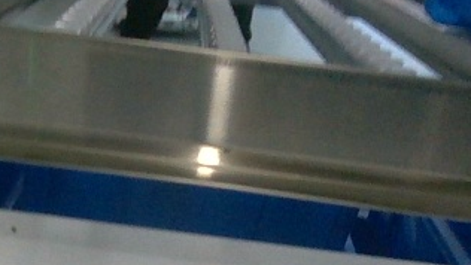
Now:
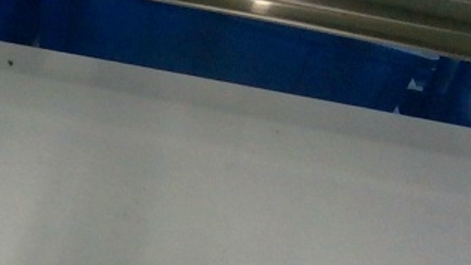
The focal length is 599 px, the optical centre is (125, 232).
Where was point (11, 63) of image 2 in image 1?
[14, 230]
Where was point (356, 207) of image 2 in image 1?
out of view
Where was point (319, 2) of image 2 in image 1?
[278, 173]
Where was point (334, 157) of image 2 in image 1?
out of view
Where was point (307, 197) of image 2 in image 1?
out of view
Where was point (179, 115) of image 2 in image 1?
out of view
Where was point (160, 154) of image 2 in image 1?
out of view
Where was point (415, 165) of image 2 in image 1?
out of view
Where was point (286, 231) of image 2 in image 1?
out of view
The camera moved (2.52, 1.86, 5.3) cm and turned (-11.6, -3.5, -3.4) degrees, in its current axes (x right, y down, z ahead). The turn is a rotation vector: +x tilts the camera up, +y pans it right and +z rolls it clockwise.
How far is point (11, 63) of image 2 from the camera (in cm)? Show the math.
Match in image 1: (14, 230)
Lens distortion: small
Corrected for the turn = (14, 230) rotated by (11.6, 3.5, 3.4) degrees = (53, 102)
Disparity in x = 53 - 11 = 42 px
Pixels from centre = 53 - 125 = -72 px
Depth = (focal length * move right - pixels from centre * move ahead) / disparity = (599 * 2.52 - (-72) * 5.3) / 42 = (1509.48 - (-381.6)) / 42 = 1891.08 / 42 = 45.0 cm
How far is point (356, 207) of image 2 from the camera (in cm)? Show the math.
Match in image 1: out of view, so can't triangulate
Estimated depth ≈ 39.1 cm
